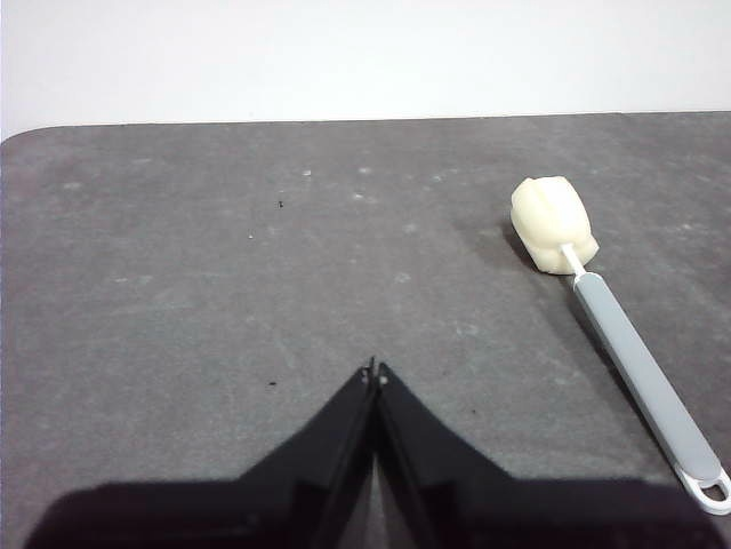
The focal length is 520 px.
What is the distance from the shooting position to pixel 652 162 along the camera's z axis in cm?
61.3

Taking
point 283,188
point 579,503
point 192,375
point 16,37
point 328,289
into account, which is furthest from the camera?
point 16,37

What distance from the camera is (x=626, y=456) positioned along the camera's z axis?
0.259 metres

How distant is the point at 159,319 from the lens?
34.2cm

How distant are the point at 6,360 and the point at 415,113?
0.583 meters

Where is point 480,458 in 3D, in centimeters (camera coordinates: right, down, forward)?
(1.7, 3.0, 8.6)

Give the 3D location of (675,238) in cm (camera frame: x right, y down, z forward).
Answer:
(26.4, -3.2, 45.8)

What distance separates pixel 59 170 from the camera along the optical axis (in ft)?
1.814

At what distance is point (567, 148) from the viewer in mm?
654

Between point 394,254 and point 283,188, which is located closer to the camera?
point 394,254

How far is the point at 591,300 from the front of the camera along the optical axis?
0.334 m

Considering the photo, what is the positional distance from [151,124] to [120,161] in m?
0.140

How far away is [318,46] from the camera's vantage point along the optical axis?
670 mm

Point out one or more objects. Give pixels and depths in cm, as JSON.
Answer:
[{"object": "brush", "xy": [616, 342], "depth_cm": 30.5}]

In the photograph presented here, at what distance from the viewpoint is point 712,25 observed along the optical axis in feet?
2.416

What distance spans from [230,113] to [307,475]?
691mm

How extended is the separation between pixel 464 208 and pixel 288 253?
183 millimetres
